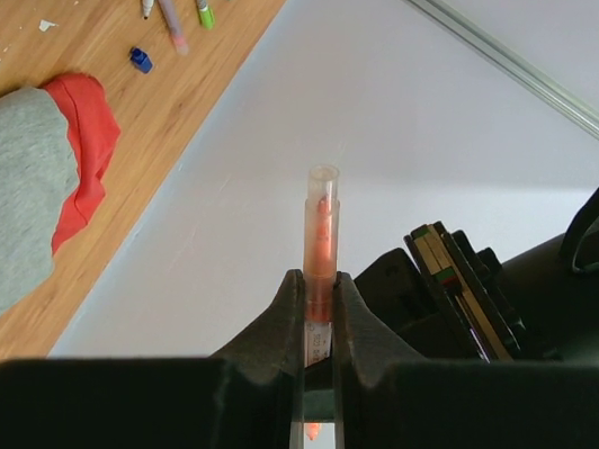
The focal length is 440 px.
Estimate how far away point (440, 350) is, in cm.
14.1
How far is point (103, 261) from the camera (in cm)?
70.1
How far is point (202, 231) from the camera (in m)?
0.783
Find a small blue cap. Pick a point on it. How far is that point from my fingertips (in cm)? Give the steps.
Where the fingertips would meet: at (305, 279), depth ≈ 14.9 cm
Small blue cap: at (141, 60), depth ≈ 41.1 cm
Ahead = object depth − fingertip depth = 41.1 − 14.9 = 26.2 cm
Right of the fingertips ≈ -16.7 cm
Down from the fingertips ≈ -17.2 cm
Straight-line distance = √(ahead² + right² + down²) = √(26.2² + (-16.7)² + (-17.2)²) = 35.5 cm
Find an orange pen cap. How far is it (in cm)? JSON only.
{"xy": [322, 224], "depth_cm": 12.0}
